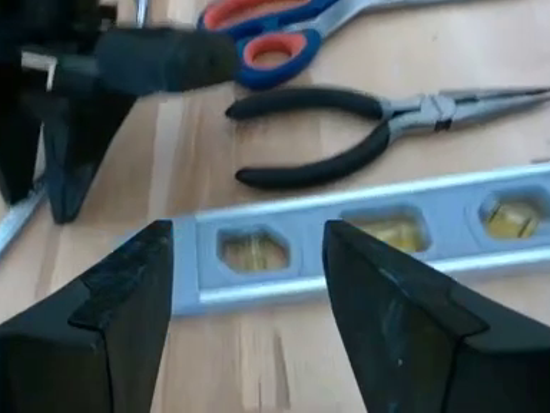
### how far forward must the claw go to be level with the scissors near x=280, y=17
About 18.7 centimeters.

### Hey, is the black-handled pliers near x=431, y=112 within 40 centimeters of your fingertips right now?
Yep.

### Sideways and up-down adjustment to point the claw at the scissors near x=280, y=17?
3.1 centimeters right / 3.6 centimeters up.

